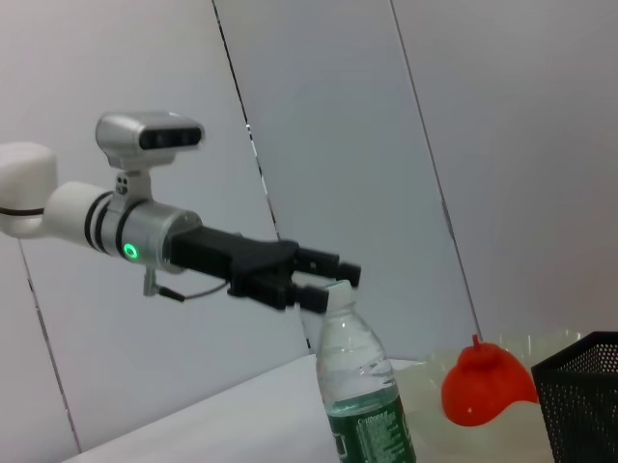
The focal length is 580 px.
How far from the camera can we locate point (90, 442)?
0.850 m

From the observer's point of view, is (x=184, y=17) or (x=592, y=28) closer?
(x=592, y=28)

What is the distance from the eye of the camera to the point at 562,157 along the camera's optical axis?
0.583 meters

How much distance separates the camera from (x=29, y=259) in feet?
2.758

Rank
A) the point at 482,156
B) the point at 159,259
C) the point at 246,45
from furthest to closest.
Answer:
the point at 246,45
the point at 482,156
the point at 159,259

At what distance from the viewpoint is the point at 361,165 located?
82.4cm

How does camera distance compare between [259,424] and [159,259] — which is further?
[259,424]

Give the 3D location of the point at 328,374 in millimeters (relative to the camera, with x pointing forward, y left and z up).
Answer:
(456, -10, -110)

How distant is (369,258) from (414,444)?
361 mm

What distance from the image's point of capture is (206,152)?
0.996m

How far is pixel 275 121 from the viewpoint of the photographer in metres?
0.965

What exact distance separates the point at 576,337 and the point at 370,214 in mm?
329

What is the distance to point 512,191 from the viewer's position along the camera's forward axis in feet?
2.095

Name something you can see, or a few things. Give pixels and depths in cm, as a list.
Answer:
- orange (483, 381): 54.7 cm
- bottle (362, 386): 44.6 cm

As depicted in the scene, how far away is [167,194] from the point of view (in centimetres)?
95.5

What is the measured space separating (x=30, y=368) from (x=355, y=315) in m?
0.575

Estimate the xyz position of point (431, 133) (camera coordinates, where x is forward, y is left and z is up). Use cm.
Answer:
(70.8, -14.0, 12.0)

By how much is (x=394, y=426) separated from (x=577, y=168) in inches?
12.31
